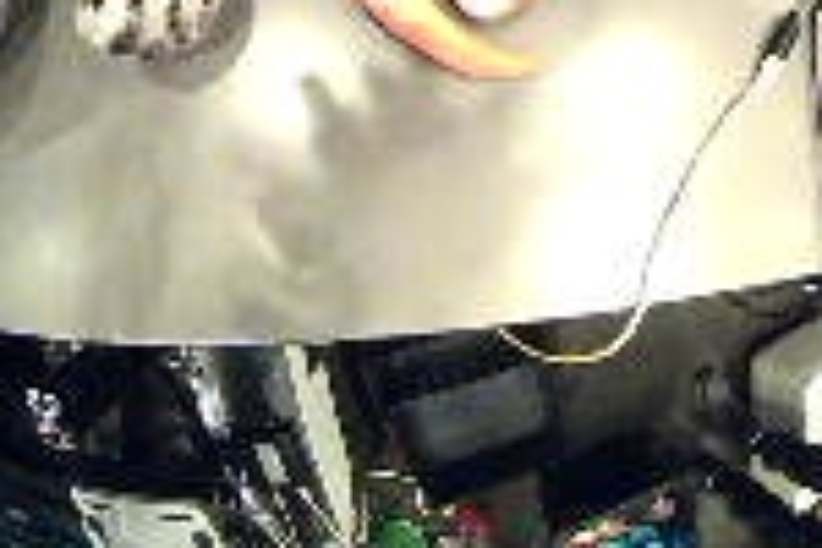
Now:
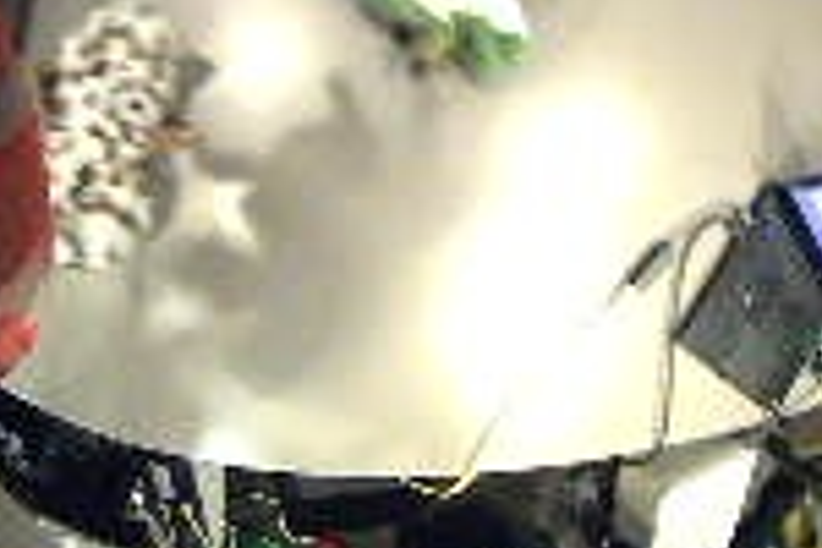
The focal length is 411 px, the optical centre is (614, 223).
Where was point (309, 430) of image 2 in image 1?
[446, 264]
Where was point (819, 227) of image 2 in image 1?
out of view
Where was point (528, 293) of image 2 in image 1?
[669, 61]
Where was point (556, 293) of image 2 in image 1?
[697, 63]
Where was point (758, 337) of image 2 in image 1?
out of view
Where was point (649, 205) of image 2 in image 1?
out of view
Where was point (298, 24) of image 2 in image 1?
out of view
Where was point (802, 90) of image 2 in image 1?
out of view
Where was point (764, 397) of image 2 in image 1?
out of view
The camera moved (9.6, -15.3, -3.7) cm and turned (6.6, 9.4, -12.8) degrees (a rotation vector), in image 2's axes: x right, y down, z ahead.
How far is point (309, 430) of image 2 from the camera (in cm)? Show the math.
Match in image 1: (446, 264)
Lens distortion: too large to triangulate
Depth ≈ 27.2 cm
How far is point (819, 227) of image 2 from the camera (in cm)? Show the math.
Match in image 1: out of view, so can't triangulate
Depth ≈ 57.9 cm
